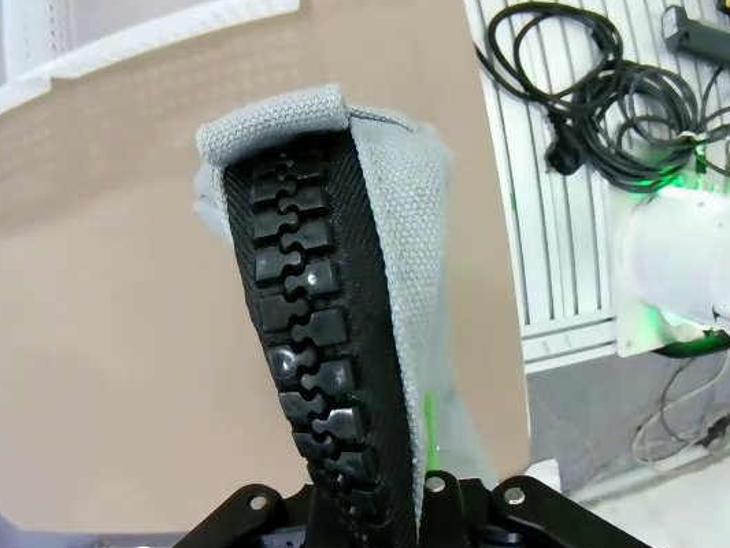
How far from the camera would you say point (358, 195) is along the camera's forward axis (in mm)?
80

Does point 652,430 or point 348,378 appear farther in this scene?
point 652,430

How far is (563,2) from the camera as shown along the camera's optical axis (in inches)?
18.11

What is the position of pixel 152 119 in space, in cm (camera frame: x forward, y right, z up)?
(34.9, -16.4, 12.0)

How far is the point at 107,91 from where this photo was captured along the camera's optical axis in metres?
0.34

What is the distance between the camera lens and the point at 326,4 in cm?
33.5

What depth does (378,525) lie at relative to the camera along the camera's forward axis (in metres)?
0.08

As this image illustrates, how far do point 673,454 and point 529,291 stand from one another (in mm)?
1345

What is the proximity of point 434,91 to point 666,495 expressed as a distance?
5.279ft

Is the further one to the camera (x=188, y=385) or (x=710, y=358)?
(x=710, y=358)

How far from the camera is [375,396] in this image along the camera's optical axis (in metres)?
0.08

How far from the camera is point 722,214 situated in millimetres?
380

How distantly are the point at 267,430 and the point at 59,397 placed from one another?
20.5 cm

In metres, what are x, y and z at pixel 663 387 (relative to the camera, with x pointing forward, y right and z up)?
(1.321, 0.925, -0.344)

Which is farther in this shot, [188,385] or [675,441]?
[675,441]

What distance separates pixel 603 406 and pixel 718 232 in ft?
3.68

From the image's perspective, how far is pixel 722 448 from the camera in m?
1.34

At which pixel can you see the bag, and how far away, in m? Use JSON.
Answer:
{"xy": [389, 241], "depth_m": 0.084}
